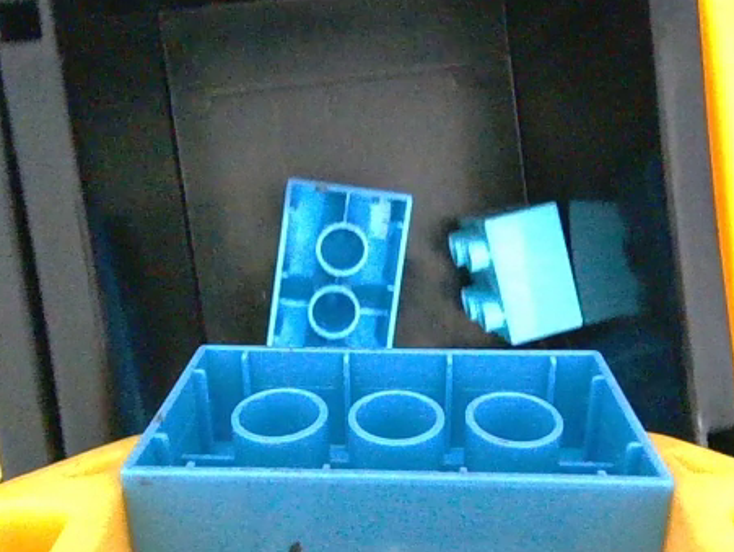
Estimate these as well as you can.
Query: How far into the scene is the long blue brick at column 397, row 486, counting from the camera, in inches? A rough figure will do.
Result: Estimated at 3 in.
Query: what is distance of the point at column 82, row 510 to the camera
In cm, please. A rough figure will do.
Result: Depth: 7 cm.
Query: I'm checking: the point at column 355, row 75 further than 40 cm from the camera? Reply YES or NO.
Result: NO
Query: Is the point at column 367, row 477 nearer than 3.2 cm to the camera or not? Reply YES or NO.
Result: NO
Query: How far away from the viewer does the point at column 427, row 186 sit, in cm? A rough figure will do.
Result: About 18 cm from the camera.
